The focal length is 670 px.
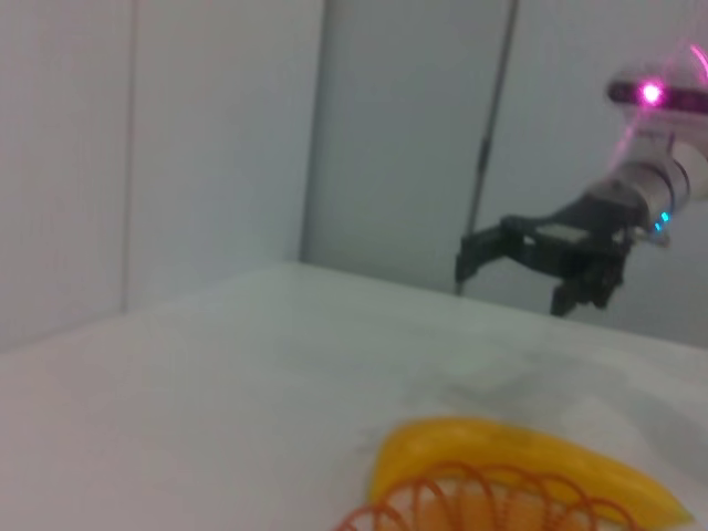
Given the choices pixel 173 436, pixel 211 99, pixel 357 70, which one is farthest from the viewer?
pixel 357 70

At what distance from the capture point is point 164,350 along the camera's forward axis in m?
0.604

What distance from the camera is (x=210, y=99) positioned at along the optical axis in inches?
28.99

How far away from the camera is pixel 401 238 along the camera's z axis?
0.966 metres

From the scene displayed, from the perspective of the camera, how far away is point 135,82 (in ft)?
2.059

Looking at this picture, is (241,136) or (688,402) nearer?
(688,402)

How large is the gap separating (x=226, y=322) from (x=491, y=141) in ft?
1.428

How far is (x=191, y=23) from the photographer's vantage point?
685 mm

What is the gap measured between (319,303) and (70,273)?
289 mm

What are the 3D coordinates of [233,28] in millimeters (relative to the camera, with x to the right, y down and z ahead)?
(-125, -267, 753)

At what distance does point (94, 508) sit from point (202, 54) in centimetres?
49.2

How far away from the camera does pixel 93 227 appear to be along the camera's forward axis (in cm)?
61.6

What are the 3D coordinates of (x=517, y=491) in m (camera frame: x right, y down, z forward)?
(0.095, 0.124, 0.377)

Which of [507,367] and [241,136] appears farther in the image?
[241,136]

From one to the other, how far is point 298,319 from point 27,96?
0.339 metres

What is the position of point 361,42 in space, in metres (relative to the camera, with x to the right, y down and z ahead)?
(0.020, -0.313, 0.936)

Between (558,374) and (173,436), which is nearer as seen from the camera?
(173,436)

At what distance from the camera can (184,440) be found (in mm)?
453

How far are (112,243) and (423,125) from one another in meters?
0.463

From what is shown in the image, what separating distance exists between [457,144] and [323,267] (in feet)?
0.891

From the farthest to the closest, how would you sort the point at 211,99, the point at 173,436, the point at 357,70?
the point at 357,70 > the point at 211,99 > the point at 173,436

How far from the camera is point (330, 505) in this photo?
0.399 m

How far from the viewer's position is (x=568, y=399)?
0.598 meters
